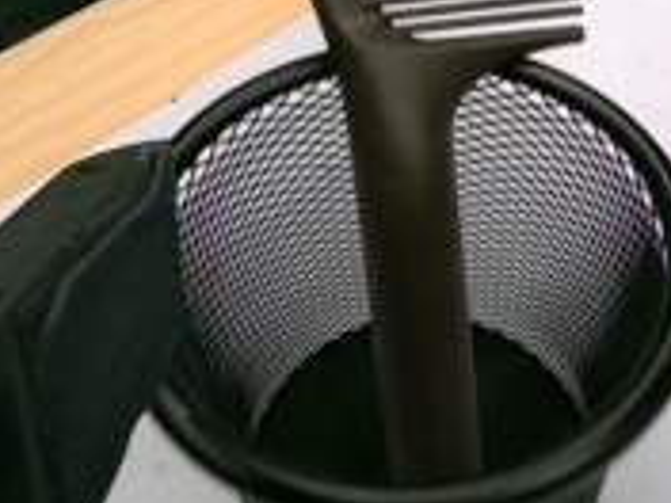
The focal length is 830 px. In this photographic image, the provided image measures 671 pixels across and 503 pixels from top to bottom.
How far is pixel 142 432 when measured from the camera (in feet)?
0.73

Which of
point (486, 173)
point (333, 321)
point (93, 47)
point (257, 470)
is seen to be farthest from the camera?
point (93, 47)

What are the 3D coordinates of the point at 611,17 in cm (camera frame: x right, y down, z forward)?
(10.6, -9.0, 30.2)

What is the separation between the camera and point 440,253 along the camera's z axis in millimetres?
116

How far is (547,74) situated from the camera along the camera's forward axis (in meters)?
0.15

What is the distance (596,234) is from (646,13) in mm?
183

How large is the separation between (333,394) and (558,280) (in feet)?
0.22

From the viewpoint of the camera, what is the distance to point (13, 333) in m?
0.07

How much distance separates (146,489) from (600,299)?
0.12 meters

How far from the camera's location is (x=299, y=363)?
220 millimetres

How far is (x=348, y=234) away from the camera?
19.5 centimetres

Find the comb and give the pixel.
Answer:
(425, 20)

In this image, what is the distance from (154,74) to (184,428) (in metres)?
0.25

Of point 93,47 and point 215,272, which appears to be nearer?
point 215,272

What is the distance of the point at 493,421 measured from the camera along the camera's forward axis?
0.21 metres

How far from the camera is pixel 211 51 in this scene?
34.6cm

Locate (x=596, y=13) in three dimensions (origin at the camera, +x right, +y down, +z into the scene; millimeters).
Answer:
(100, -92, 304)

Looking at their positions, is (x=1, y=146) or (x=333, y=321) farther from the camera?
(x=1, y=146)
